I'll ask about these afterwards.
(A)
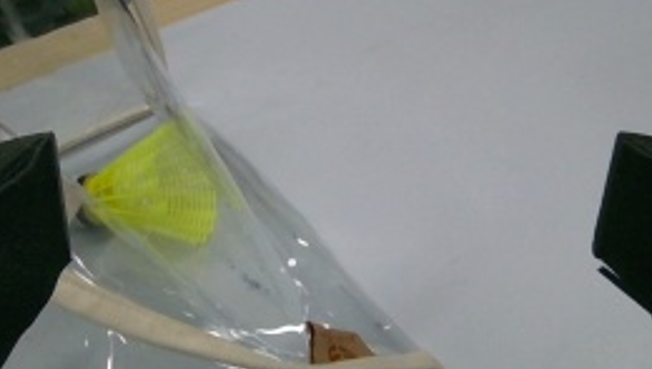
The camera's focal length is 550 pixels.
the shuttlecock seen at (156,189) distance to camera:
27.5 cm.
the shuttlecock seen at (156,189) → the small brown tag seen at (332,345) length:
12.2 cm.
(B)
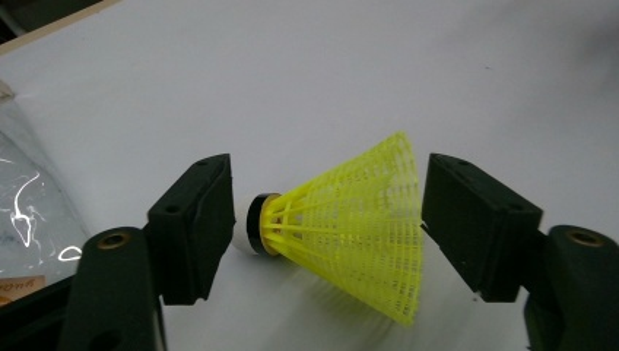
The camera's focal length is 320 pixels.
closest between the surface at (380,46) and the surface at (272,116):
The surface at (272,116).
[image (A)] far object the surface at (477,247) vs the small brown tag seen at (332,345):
The surface at (477,247).
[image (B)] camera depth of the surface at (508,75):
20.5 cm.
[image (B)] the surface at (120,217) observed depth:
17.0 cm.
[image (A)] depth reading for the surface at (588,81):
37.6 cm.
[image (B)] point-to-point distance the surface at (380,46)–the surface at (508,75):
9.1 cm.
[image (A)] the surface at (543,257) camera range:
27.9 cm.
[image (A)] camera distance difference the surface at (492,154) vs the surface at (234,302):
7.1 cm.
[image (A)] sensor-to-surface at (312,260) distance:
27.6 cm.
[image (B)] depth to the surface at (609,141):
16.4 cm.
